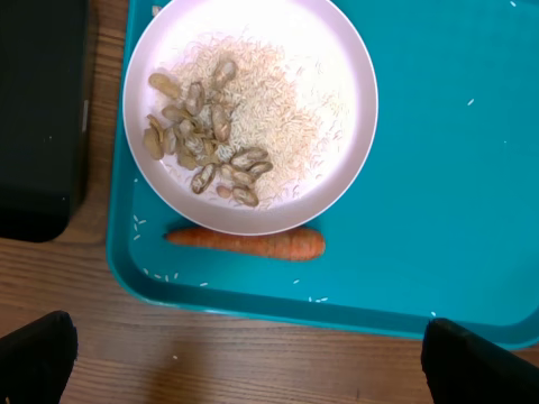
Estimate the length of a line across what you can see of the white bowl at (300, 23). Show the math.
Actual size ≈ 18.7 cm
Edge pixels: (124, 117), (376, 117)
Size in the image = 376 - 124 = 252 px
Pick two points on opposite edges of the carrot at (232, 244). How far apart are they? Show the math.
Actual size ≈ 11.7 cm
Edge pixels: (180, 244), (325, 244)
Size in the image = 325 - 180 = 145 px
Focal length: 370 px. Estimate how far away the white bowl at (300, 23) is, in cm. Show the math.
Distance = focal length * actual size / size in the image = 370 * 18.7 / 252 = 27.5 cm
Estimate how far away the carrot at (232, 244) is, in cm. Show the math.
Distance = focal length * actual size / size in the image = 370 * 11.7 / 145 = 29.9 cm
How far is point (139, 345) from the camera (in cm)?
33.1
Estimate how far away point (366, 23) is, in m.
0.27
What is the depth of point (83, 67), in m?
0.26
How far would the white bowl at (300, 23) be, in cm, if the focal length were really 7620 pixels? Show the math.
Distance = focal length * actual size / size in the image = 7620 * 18.7 / 252 = 565.5 cm
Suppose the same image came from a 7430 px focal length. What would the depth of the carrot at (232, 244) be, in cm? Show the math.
Distance = focal length * actual size / size in the image = 7430 * 11.7 / 145 = 599.5 cm
